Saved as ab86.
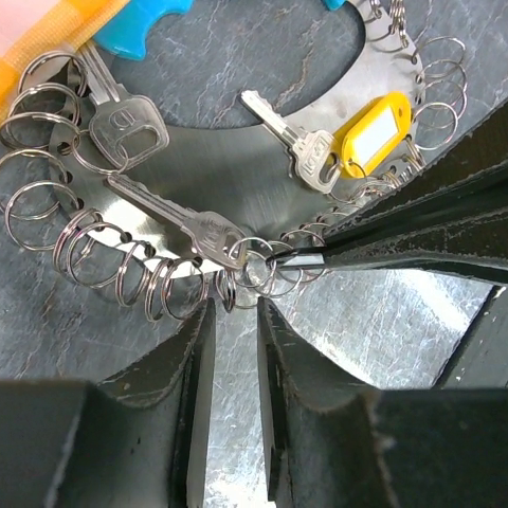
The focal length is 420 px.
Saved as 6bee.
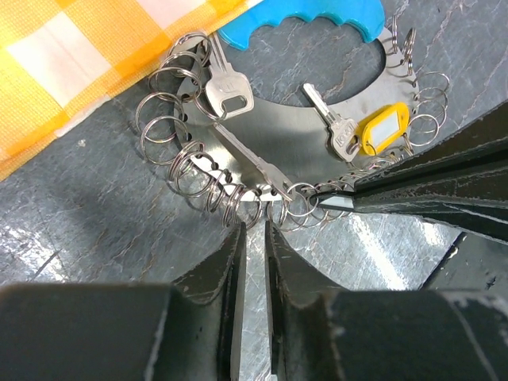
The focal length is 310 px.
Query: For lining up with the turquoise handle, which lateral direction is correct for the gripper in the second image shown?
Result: right
